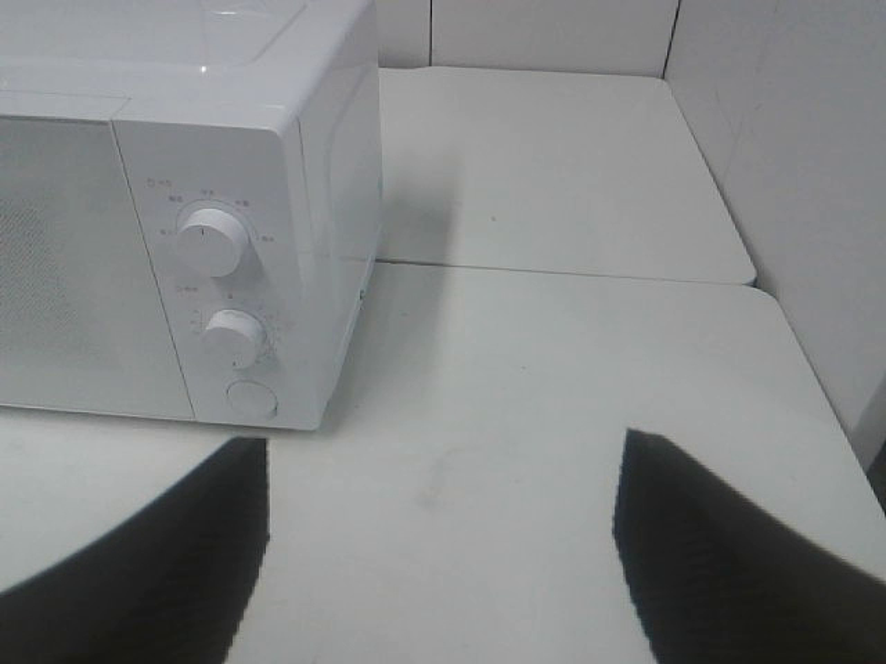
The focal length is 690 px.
- wrist view, fingers at the microwave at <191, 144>, up or down? Tell me briefly.
- In the picture, up.
- I need to center on the knob at <213, 238>. Shift left or right? Tell me briefly.
- Left, as far as I can tell.
- The gripper must shift which way to line up with the microwave, left or right? Tell me briefly.
- Left, as far as I can tell.
- Robot self-check: advance 20 inches in gripper direction; still short of the microwave?
- no
- Work out how far the gripper fingertips are from the round button at <254, 400>. Tell me briefly.
- The gap is 16.0 inches.
